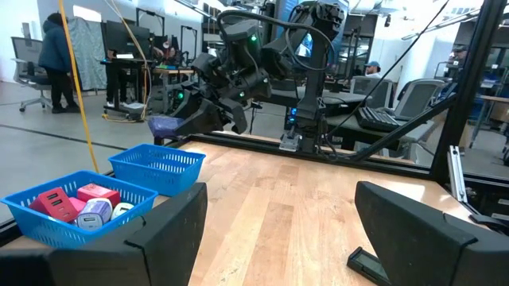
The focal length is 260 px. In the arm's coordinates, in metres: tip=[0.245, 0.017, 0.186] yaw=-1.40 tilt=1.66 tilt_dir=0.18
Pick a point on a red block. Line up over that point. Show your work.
Red block: pixel (52, 203)
Going straight down, the gripper lands: below the picture
Offset right in the picture ≈ -0.248 m
Offset up in the picture ≈ 0.180 m
Picture right, in the arm's axes = (cos(yaw), sin(yaw)) = (cos(-1.40), sin(-1.40)) = (0.170, -0.985)
Picture up, in the arm's axes = (-sin(yaw), cos(yaw)) = (0.985, 0.170)
Move = offset right × picture right + offset up × picture up = -0.248 × (0.170, -0.985) + 0.180 × (0.985, 0.170) = (0.135, 0.275) m
Target = tip + move = (0.245, 0.017) + (0.135, 0.275) = (0.380, 0.292) m
Distance to move = √(0.135² + 0.275²) = 0.306 m
Lined up to begin with (within 0.02 m)? 0.306 ≥ 0.02, so no
